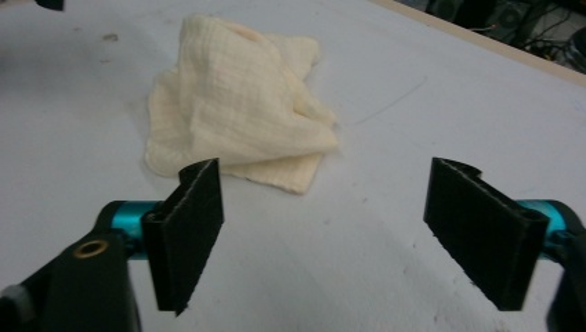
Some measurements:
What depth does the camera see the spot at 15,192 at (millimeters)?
It's roughly 207 millimeters from the lens.
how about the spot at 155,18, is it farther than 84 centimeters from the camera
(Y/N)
N
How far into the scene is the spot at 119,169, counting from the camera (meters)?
The camera is 0.222 meters from the spot at 119,169.
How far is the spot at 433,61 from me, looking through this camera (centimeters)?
Estimated at 33.3 centimeters.
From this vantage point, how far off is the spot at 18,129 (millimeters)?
The camera is 250 millimeters from the spot at 18,129.
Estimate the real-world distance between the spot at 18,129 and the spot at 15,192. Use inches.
That's roughly 3.0 inches.
